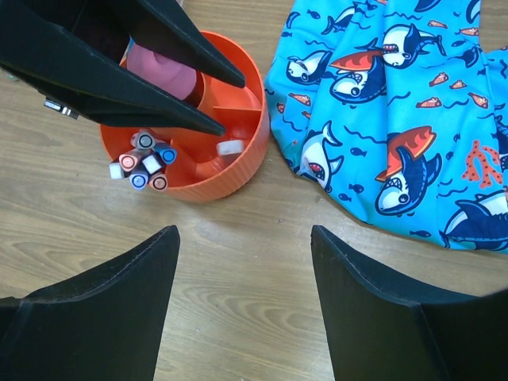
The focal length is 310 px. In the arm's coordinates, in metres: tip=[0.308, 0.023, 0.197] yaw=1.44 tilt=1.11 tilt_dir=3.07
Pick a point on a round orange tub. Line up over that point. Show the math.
Round orange tub: at (193, 186)
Spot straight below the gripper: (273, 252)
Error right in the image ≈ -0.055 m
Error up in the image ≈ 0.048 m
Image right, in the arm's axes = (cos(yaw), sin(yaw)) = (cos(1.44), sin(1.44)) = (0.130, 0.991)
Image up, in the arm's axes = (-sin(yaw), cos(yaw)) = (-0.991, 0.130)
Move = error right * image right + error up * image up = -0.055 * (0.130, 0.991) + 0.048 * (-0.991, 0.130) = (-0.055, -0.048) m
New position = tip + move = (0.308, 0.023) + (-0.055, -0.048) = (0.253, -0.025) m
Length of the move = sqrt((-0.055)^2 + (-0.048)^2) = 0.073 m
Lined up already (within 0.02 m)? 0.073 >= 0.02, so no
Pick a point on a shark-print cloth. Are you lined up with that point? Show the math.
Shark-print cloth: at (385, 90)
Spot straight below the gripper: (273, 252)
Error right in the image ≈ 0.120 m
Error up in the image ≈ 0.155 m
Image right, in the arm's axes = (cos(yaw), sin(yaw)) = (cos(1.44), sin(1.44)) = (0.130, 0.991)
Image up, in the arm's axes = (-sin(yaw), cos(yaw)) = (-0.991, 0.130)
Move = error right * image right + error up * image up = 0.120 * (0.130, 0.991) + 0.155 * (-0.991, 0.130) = (-0.138, 0.139) m
New position = tip + move = (0.308, 0.023) + (-0.138, 0.139) = (0.170, 0.162) m
Length of the move = sqrt((-0.138)^2 + 0.139^2) = 0.196 m
Lined up (within 0.02 m)? 0.196 >= 0.02, so no
